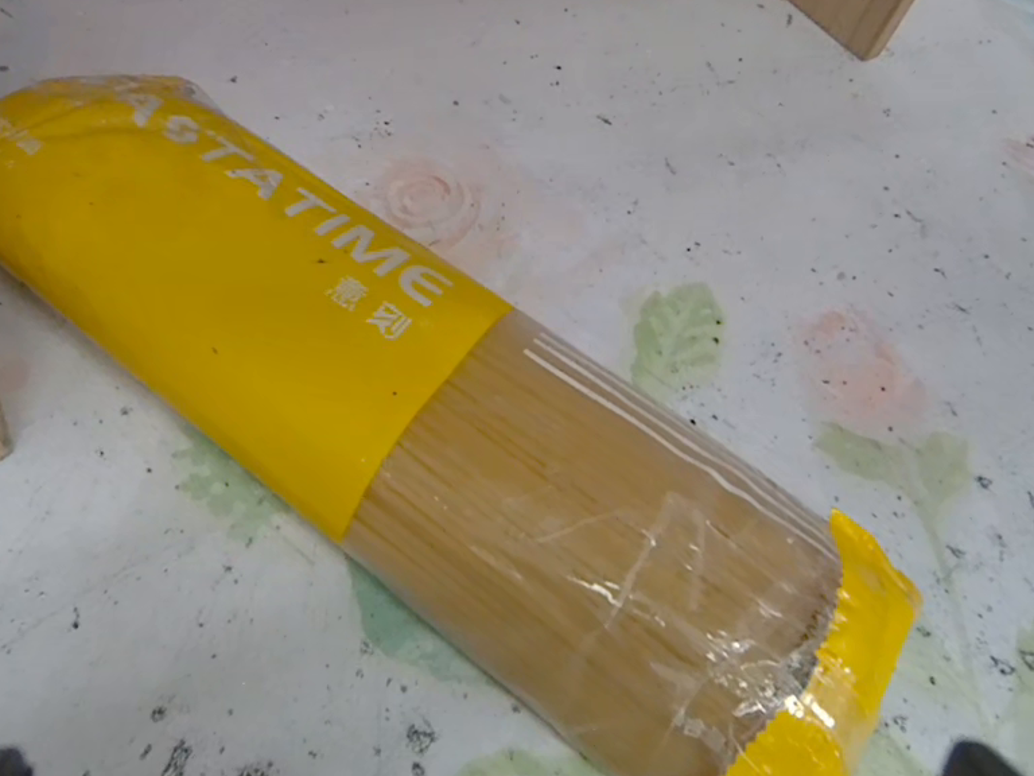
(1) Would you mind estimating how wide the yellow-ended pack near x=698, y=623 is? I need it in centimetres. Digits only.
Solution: 7.1
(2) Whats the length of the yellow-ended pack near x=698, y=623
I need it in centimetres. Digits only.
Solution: 25.7
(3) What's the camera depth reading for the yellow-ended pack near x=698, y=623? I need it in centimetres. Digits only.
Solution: 19.7
